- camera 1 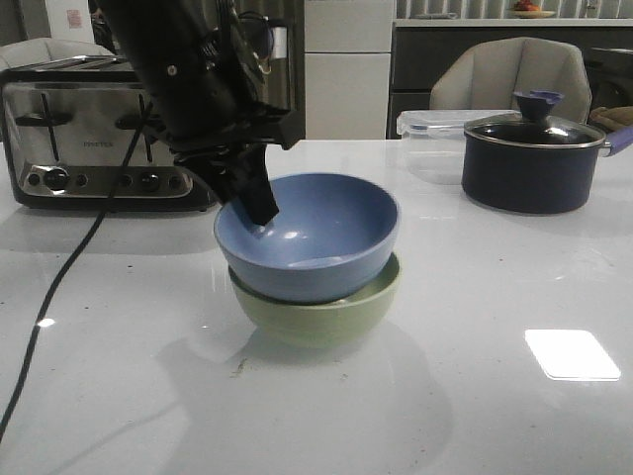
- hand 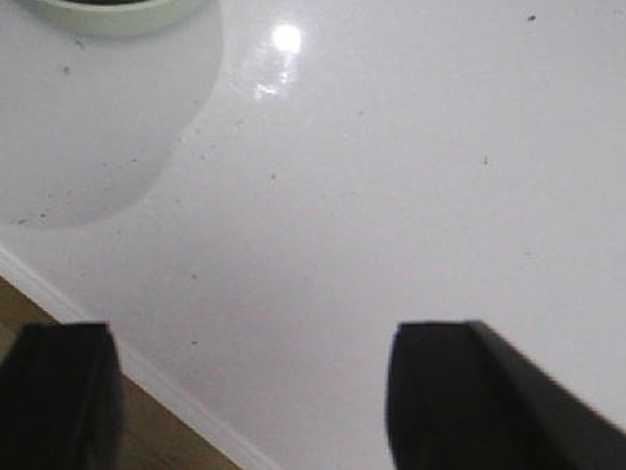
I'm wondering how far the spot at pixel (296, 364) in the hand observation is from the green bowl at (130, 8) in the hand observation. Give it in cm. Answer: ~16.8cm.
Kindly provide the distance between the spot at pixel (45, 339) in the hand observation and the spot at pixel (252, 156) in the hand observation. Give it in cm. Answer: ~27.9cm.
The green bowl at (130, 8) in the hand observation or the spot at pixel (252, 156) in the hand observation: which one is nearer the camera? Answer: The green bowl at (130, 8) in the hand observation.
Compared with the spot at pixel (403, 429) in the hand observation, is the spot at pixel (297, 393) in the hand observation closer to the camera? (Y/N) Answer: N.
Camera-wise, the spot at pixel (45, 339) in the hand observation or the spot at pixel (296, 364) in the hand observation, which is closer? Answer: The spot at pixel (45, 339) in the hand observation.
